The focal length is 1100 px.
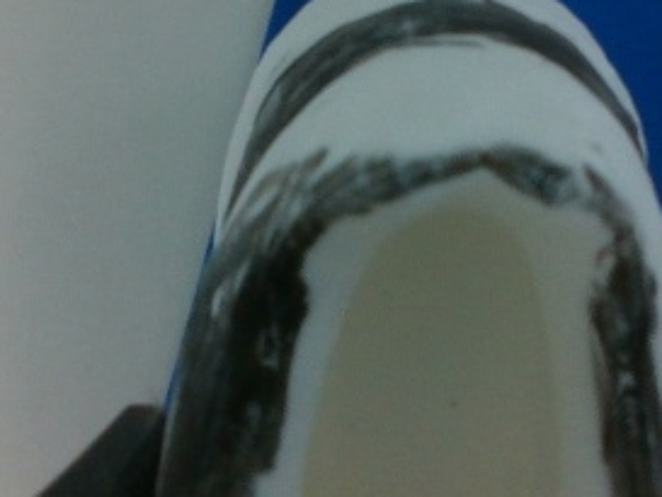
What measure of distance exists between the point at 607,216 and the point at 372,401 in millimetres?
64

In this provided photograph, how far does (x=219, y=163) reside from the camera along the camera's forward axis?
0.177m

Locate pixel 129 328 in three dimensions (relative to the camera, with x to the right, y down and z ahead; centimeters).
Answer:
(-3.5, 1.4, 19.0)

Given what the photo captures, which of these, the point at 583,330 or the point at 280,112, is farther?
the point at 280,112

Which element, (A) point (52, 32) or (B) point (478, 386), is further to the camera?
(A) point (52, 32)

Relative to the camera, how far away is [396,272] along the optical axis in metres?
0.108

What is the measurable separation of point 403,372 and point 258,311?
0.053ft

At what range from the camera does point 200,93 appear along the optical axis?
175 millimetres

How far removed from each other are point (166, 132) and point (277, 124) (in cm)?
4.3

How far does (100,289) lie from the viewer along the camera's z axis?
190 mm

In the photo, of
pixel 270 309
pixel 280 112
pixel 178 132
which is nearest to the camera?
pixel 270 309

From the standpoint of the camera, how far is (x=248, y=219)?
11.8 centimetres

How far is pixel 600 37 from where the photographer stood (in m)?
0.158

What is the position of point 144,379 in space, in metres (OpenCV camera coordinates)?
(-0.032, 0.023, 0.192)

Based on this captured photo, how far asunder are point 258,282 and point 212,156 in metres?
0.073

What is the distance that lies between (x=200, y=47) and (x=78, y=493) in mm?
94

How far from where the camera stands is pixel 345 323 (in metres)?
0.108

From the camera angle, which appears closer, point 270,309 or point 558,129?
point 270,309

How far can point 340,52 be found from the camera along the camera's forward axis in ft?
0.483

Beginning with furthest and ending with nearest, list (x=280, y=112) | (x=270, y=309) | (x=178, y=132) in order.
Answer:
(x=178, y=132)
(x=280, y=112)
(x=270, y=309)

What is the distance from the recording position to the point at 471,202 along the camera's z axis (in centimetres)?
10.7

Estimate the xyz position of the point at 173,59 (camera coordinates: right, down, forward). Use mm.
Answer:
(-25, -30, 175)
